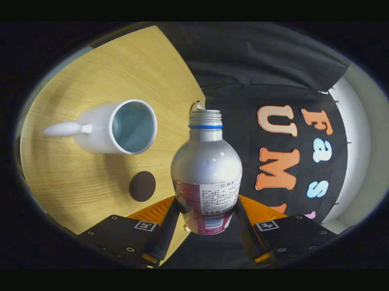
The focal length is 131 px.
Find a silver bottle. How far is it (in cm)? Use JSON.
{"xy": [206, 169], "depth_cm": 9.5}
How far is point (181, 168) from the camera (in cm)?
10.2
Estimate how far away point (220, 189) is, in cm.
10.0
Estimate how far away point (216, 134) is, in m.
0.106
